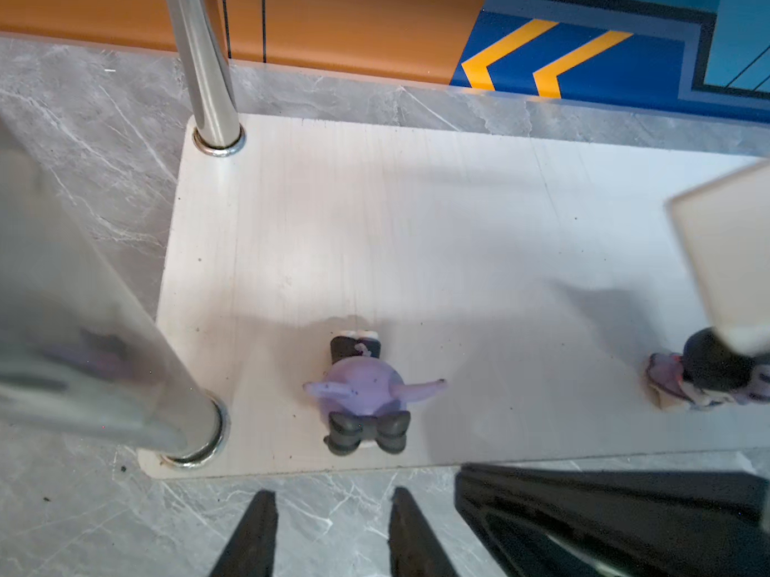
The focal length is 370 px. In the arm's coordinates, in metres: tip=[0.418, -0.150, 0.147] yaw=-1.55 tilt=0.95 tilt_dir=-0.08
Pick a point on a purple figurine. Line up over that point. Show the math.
Purple figurine: at (357, 389)
Spot straight below the gripper: (294, 508)
Offset right in the picture ≈ 0.015 m
Offset up in the picture ≈ 0.038 m
Picture right, in the arm's axes = (cos(yaw), sin(yaw)) = (cos(-1.55), sin(-1.55)) = (0.021, -1.000)
Picture up, in the arm's axes = (-sin(yaw), cos(yaw)) = (1.000, 0.021)
Move = offset right × picture right + offset up × picture up = 0.015 × (0.021, -1.000) + 0.038 × (1.000, 0.021) = (0.038, -0.014) m
New position = tip + move = (0.418, -0.150) + (0.038, -0.014) = (0.456, -0.164) m
Length of the move = √(0.038² + (-0.014)²) = 0.040 m
Lined up before moving (within 0.02 m)? 0.040 ≥ 0.02, so no
